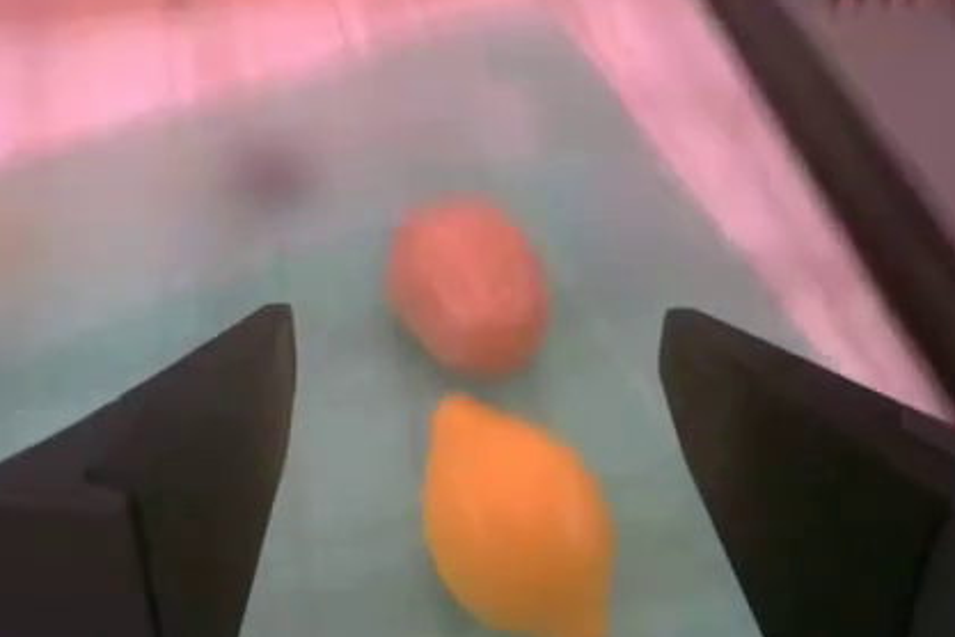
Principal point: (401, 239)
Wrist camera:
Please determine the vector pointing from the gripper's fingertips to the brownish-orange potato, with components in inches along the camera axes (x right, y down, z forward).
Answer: (0.3, -0.1, 3.8)
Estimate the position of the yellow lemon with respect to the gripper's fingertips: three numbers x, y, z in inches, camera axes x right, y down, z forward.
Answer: (0.7, 1.8, 2.2)
